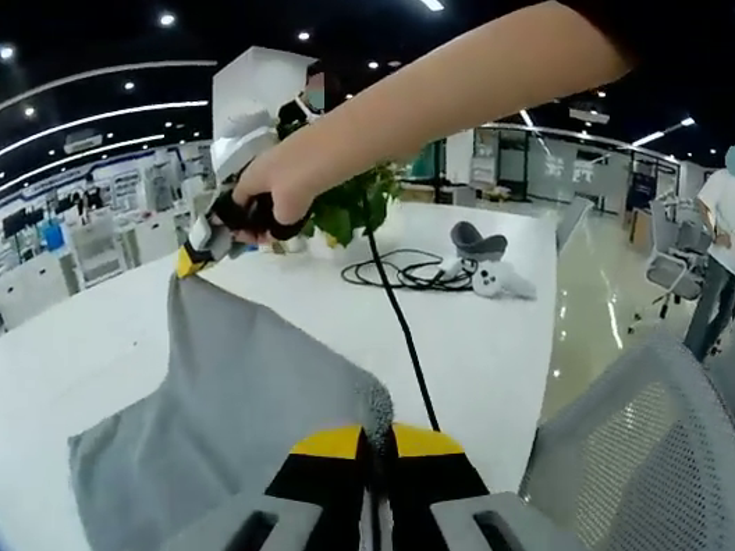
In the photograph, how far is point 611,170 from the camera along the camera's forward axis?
421.1 centimetres

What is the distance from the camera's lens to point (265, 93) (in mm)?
2848

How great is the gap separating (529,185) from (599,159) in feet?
5.766

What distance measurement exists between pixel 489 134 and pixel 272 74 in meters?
4.686

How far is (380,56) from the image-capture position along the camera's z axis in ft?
11.193

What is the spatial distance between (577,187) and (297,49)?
569.1 centimetres

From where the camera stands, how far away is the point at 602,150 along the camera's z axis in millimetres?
4232

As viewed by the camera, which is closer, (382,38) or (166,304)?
(166,304)

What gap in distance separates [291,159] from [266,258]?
679 mm

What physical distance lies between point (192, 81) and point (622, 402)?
18.011ft

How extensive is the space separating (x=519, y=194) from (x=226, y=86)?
19.063 ft

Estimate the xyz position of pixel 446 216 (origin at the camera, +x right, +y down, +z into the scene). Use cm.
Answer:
(37.8, -29.0, 138.3)

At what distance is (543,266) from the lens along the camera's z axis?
72.7 centimetres

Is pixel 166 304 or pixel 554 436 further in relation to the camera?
pixel 166 304

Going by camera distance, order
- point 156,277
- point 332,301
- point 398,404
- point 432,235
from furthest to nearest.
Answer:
point 432,235, point 156,277, point 332,301, point 398,404

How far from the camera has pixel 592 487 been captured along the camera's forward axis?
13.5 centimetres

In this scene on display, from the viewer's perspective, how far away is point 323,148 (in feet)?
0.594

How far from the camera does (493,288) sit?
549mm

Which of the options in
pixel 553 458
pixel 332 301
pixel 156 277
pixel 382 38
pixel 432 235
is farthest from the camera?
pixel 382 38

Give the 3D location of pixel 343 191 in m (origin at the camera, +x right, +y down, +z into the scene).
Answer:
(-0.058, -0.194, 0.662)

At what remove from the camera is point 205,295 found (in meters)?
0.256

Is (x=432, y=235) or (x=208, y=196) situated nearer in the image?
(x=432, y=235)

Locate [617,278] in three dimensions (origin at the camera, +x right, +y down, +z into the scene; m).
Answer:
(3.009, -0.005, 2.628)
